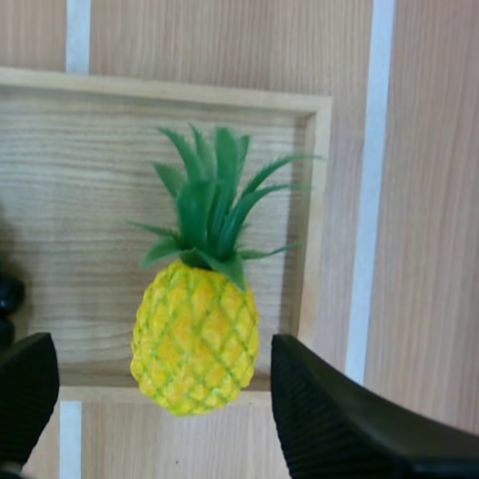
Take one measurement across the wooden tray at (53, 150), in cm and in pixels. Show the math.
Real span: about 16.2 cm
Edge pixels: (92, 398), (119, 79)
Span in the image = sqrt((119 - 92)^2 + (398 - 79)^2) = 320 px
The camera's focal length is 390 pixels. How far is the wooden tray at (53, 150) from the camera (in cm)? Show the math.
Distance from the camera = focal length * real span / span in the image = 390 * 16.2 / 320 = 19.7 cm
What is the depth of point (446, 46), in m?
0.215
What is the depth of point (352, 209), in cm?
22.1
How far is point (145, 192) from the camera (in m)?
0.203
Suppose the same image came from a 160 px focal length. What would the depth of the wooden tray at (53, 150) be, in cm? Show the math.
Distance from the camera = focal length * real span / span in the image = 160 * 16.2 / 320 = 8.1 cm
